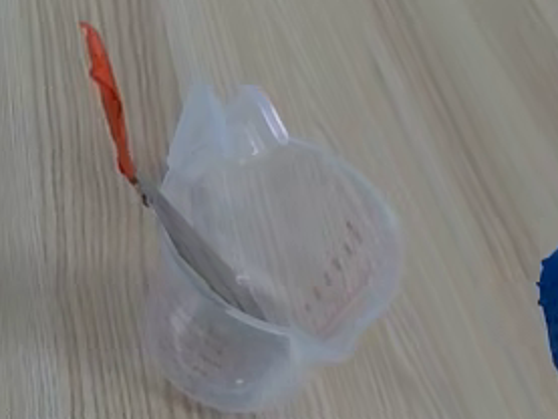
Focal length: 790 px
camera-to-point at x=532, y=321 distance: 41 cm
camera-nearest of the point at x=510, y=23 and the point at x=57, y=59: the point at x=57, y=59
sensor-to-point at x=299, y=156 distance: 32 cm
